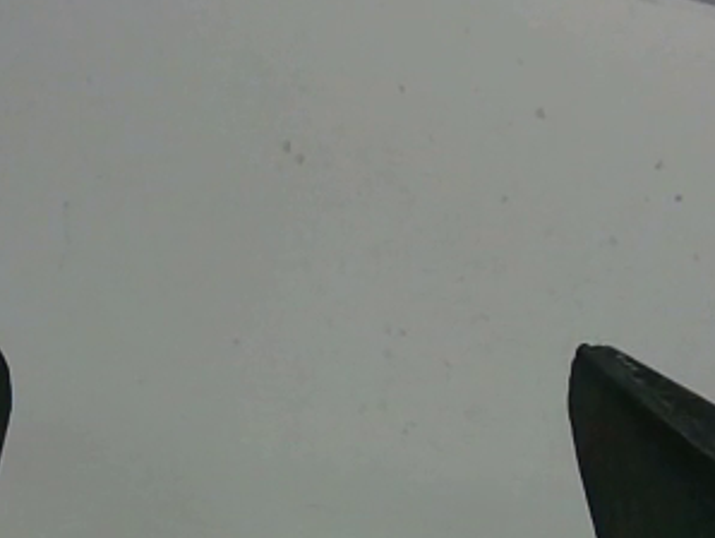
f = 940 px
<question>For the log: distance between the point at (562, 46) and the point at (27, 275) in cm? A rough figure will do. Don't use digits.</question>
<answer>forty-one centimetres</answer>
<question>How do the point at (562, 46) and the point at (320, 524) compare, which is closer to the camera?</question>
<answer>the point at (320, 524)</answer>
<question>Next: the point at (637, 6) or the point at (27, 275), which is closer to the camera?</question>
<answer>the point at (27, 275)</answer>
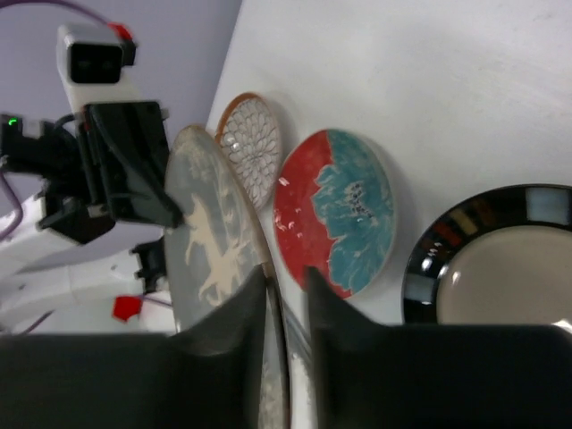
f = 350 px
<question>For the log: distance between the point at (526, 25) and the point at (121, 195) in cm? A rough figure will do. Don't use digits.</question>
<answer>thirty-six centimetres</answer>
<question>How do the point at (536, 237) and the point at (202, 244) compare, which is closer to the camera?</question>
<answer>the point at (202, 244)</answer>
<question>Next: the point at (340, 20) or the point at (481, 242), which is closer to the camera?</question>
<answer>the point at (481, 242)</answer>
